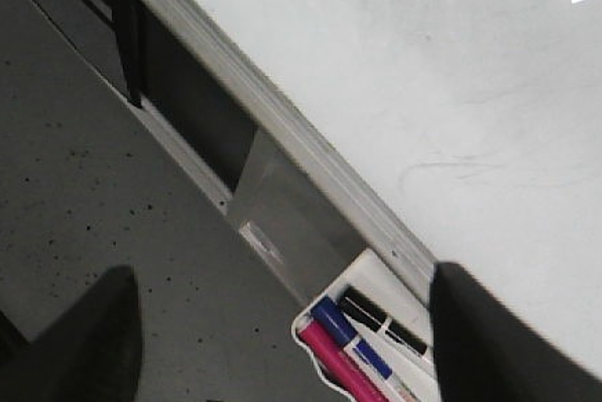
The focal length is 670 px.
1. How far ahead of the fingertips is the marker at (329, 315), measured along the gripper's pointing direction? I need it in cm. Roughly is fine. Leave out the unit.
27
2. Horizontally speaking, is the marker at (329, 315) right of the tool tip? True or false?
true
